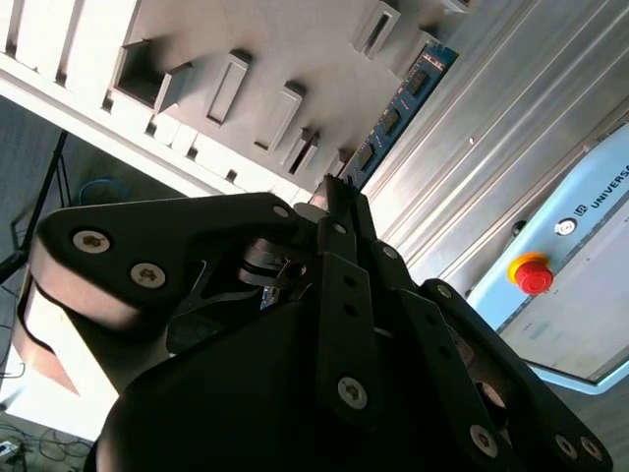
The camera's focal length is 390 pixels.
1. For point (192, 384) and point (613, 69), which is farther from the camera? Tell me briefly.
Point (613, 69).
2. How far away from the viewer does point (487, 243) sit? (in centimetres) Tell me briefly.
Looks like 38.3 centimeters.
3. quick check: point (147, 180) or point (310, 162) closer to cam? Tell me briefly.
Going with point (310, 162).
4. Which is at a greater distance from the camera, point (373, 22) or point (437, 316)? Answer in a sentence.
Point (373, 22) is the more distant one.
